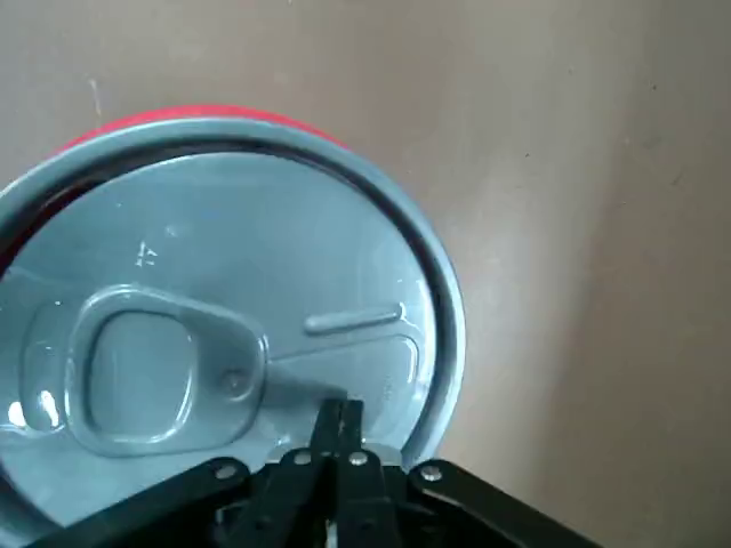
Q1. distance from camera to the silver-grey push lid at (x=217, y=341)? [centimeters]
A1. 15.1

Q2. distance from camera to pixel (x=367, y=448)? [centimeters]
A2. 11.9

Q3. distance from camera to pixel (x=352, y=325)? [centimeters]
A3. 16.0

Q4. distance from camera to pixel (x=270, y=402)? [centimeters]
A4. 15.8

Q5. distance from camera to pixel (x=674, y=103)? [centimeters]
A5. 43.0

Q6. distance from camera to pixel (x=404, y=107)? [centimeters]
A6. 34.9

